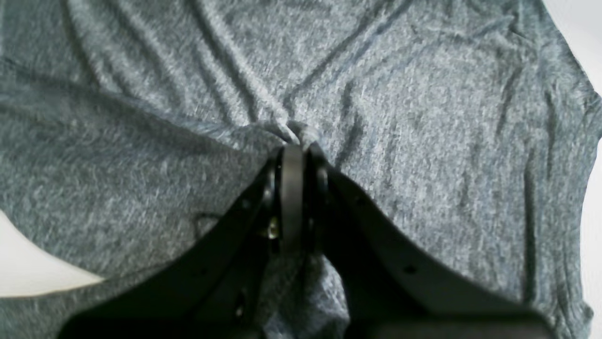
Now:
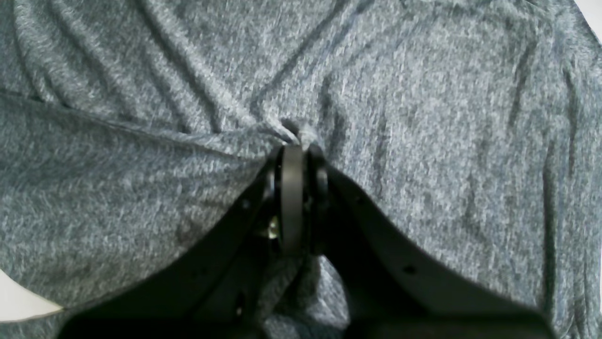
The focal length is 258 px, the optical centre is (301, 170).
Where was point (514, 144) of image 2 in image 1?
[501, 149]
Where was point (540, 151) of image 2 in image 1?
[522, 156]
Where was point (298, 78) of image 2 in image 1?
[326, 81]
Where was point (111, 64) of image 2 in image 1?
[166, 57]
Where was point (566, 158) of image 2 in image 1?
[544, 163]
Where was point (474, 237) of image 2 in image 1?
[467, 223]
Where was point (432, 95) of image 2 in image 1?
[435, 104]
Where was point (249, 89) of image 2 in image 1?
[283, 87]
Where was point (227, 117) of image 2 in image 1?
[264, 108]
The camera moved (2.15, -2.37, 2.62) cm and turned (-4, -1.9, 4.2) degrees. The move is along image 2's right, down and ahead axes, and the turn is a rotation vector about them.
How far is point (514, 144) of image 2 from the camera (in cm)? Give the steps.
Match in image 1: (501, 149)
Lens distortion: small
Without the rotation = (501, 149) rotated by (4, 1.9, -4.2) degrees = (514, 114)
Parallax in y = 114 - 144 = -30 px
Pixels from centre = 114 - 170 = -56 px
Depth = (focal length * move down - pixels from centre * move ahead) / parallax = (258 * (-2.37) - (-56) * 2.62) / (-30) = (-611.46 - (-146.72)) / (-30) = -464.74 / (-30) = 15.5 cm
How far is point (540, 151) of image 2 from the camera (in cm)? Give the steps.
Match in image 1: (522, 156)
Lens distortion: small
Without the rotation = (522, 156) rotated by (4, 1.9, -4.2) degrees = (537, 120)
Parallax in y = 120 - 151 = -31 px
Pixels from centre = 120 - 170 = -50 px
Depth = (focal length * move down - pixels from centre * move ahead) / parallax = (258 * (-2.37) - (-50) * 2.62) / (-31) = (-611.46 - (-131)) / (-31) = -480.46 / (-31) = 15.5 cm
